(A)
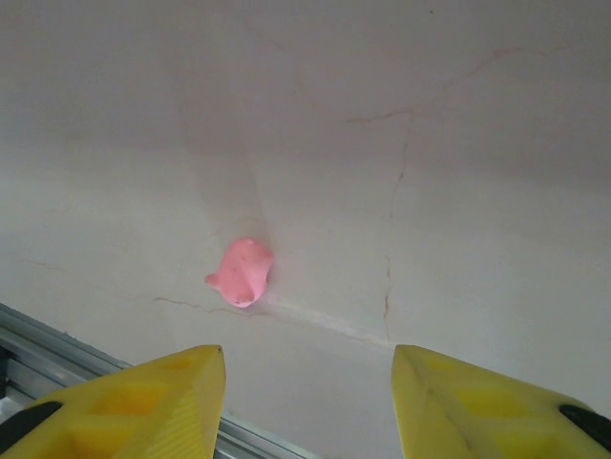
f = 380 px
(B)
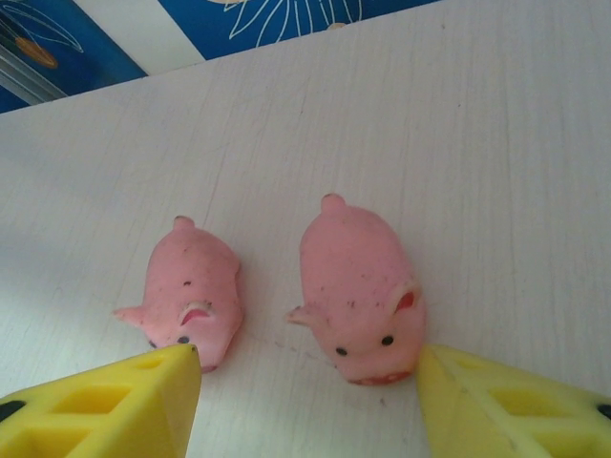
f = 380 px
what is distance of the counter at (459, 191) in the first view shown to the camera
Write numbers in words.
twenty centimetres
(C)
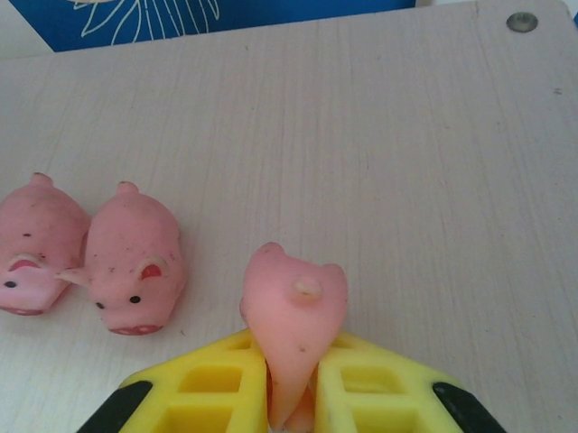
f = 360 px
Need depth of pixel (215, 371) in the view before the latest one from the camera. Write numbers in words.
twelve centimetres
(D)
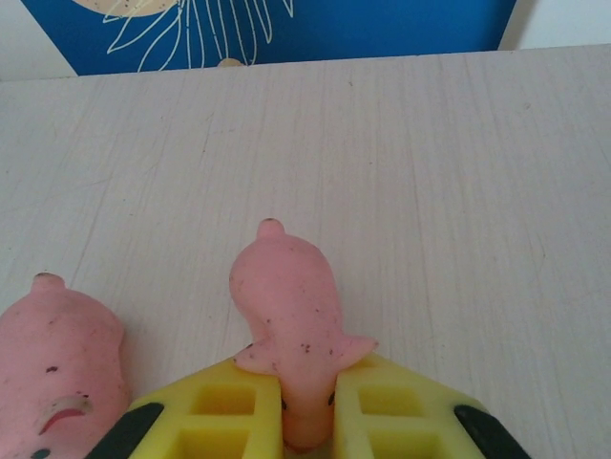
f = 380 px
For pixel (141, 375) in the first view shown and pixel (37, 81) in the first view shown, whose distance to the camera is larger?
pixel (37, 81) in the first view shown
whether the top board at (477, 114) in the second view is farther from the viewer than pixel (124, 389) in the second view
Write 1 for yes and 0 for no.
1
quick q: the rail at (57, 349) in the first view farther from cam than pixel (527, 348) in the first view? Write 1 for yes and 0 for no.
1
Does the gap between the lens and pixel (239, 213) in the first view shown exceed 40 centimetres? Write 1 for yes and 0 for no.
0
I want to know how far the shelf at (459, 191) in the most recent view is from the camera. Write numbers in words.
twelve centimetres
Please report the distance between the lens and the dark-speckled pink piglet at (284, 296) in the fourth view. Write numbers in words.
eight centimetres
